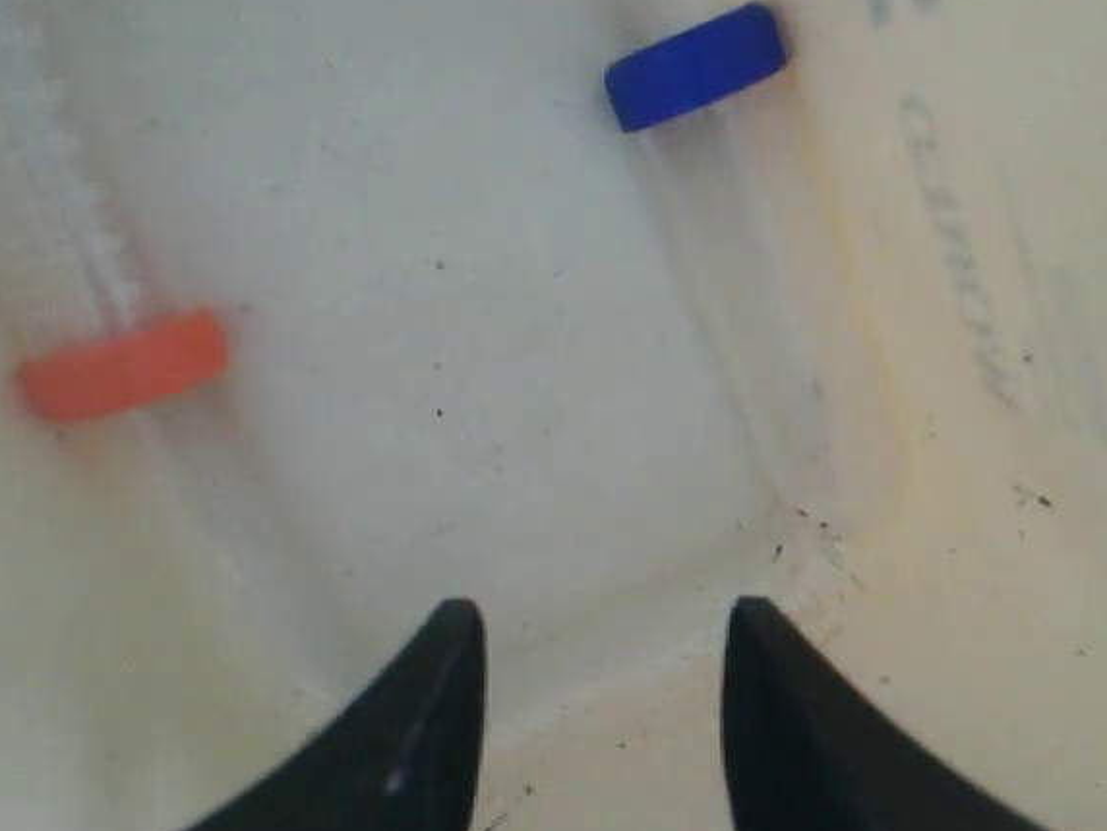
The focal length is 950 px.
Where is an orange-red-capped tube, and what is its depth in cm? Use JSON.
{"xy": [122, 365], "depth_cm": 18.5}
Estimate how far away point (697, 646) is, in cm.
22.8
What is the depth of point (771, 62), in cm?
18.4
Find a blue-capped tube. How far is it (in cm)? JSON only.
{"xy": [697, 64], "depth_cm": 17.7}
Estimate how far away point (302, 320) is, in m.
0.20
